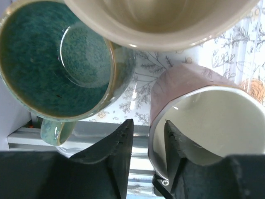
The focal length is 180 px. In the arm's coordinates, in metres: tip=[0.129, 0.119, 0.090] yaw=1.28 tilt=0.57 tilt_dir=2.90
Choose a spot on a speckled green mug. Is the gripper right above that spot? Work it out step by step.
Speckled green mug: at (52, 62)
Where the gripper would land: (151, 97)
Offset right in the picture ≈ -0.108 m
Offset up in the picture ≈ 0.044 m
Picture right, in the arm's axes = (cos(yaw), sin(yaw)) = (cos(1.28), sin(1.28)) = (0.287, 0.958)
Picture up, in the arm's axes = (-sin(yaw), cos(yaw)) = (-0.958, 0.287)
Move = offset right * picture right + offset up * picture up = -0.108 * (0.287, 0.958) + 0.044 * (-0.958, 0.287) = (-0.073, -0.091) m
Goal = tip + move = (0.129, 0.119) + (-0.073, -0.091) = (0.056, 0.028) m
Length of the move = sqrt((-0.073)^2 + (-0.091)^2) = 0.117 m
Lined up (within 0.02 m)? 0.117 >= 0.02, so no
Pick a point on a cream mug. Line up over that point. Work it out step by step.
Cream mug: at (156, 20)
Where the gripper would land: (151, 97)
Offset right in the picture ≈ 0.006 m
Offset up in the picture ≈ 0.089 m
Picture right, in the arm's axes = (cos(yaw), sin(yaw)) = (cos(1.28), sin(1.28)) = (0.287, 0.958)
Picture up, in the arm's axes = (-sin(yaw), cos(yaw)) = (-0.958, 0.287)
Move = offset right * picture right + offset up * picture up = 0.006 * (0.287, 0.958) + 0.089 * (-0.958, 0.287) = (-0.084, 0.031) m
Goal = tip + move = (0.129, 0.119) + (-0.084, 0.031) = (0.045, 0.150) m
Length of the move = sqrt((-0.084)^2 + 0.031^2) = 0.090 m
Lined up already (within 0.02 m)? 0.090 >= 0.02, so no
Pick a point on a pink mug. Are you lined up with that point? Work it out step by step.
Pink mug: at (218, 112)
Where the gripper would land: (151, 97)
Offset right in the picture ≈ 0.069 m
Offset up in the picture ≈ 0.000 m
Picture right, in the arm's axes = (cos(yaw), sin(yaw)) = (cos(1.28), sin(1.28)) = (0.287, 0.958)
Picture up, in the arm's axes = (-sin(yaw), cos(yaw)) = (-0.958, 0.287)
Move = offset right * picture right + offset up * picture up = 0.069 * (0.287, 0.958) + 0.000 * (-0.958, 0.287) = (0.020, 0.066) m
Goal = tip + move = (0.129, 0.119) + (0.020, 0.066) = (0.149, 0.185) m
Length of the move = sqrt(0.020^2 + 0.066^2) = 0.069 m
Lined up (within 0.02 m)? 0.069 >= 0.02, so no
